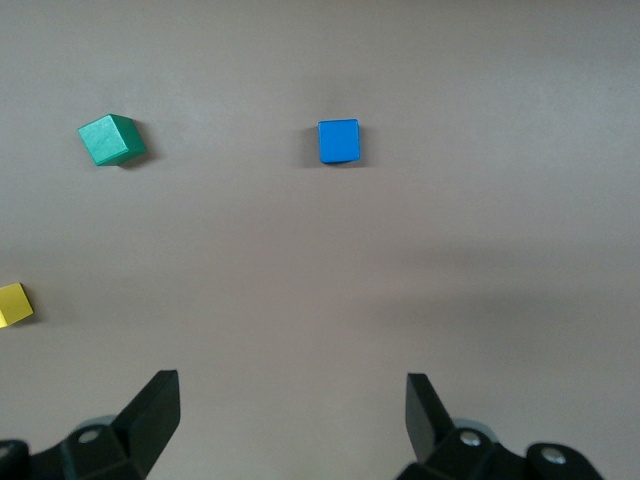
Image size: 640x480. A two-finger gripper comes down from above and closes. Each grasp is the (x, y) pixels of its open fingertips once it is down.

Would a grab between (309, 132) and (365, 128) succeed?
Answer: Yes

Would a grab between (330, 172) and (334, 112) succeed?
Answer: Yes

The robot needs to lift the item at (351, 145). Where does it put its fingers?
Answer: [[310, 143], [365, 142]]

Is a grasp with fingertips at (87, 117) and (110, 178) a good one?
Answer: Yes

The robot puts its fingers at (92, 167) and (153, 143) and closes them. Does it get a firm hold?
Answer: Yes

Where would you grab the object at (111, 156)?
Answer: [[97, 166], [143, 129]]

